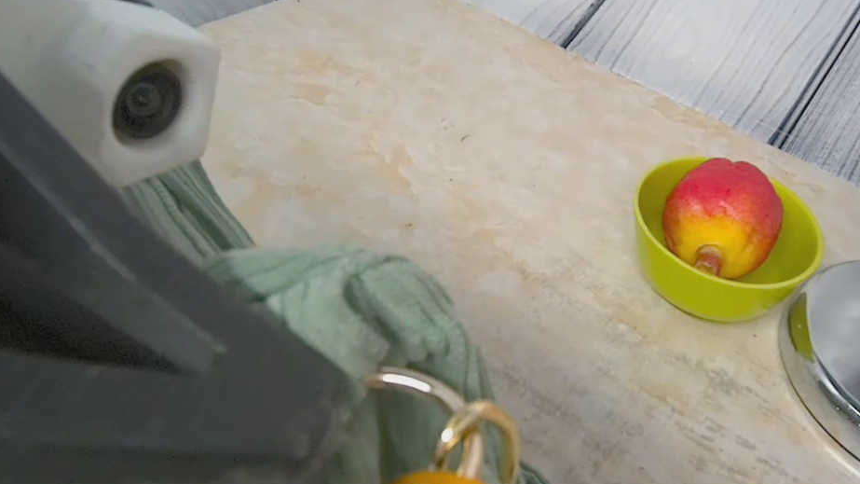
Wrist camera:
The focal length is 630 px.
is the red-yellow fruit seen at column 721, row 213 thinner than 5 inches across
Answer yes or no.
Yes
